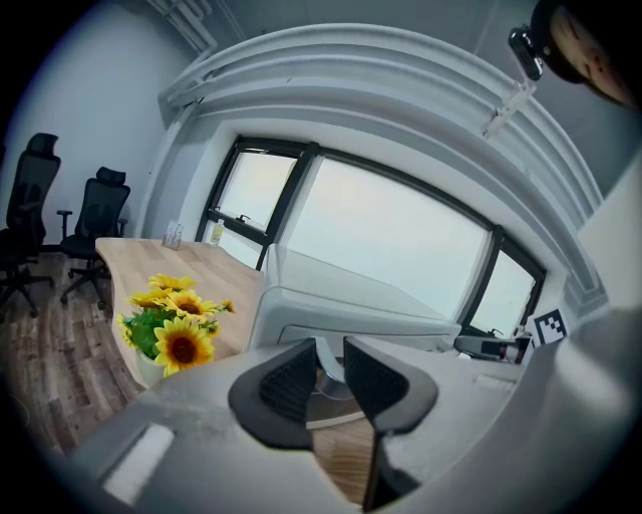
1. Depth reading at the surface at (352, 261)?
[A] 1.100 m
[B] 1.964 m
A
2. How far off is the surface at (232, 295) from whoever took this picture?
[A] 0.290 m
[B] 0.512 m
B
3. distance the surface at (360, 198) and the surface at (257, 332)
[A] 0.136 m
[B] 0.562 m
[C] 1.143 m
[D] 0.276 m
C
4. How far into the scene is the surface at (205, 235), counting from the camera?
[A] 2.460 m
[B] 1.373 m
B
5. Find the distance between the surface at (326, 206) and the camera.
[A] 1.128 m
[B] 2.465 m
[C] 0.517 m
A
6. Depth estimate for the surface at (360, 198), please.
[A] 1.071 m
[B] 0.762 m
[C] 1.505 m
A
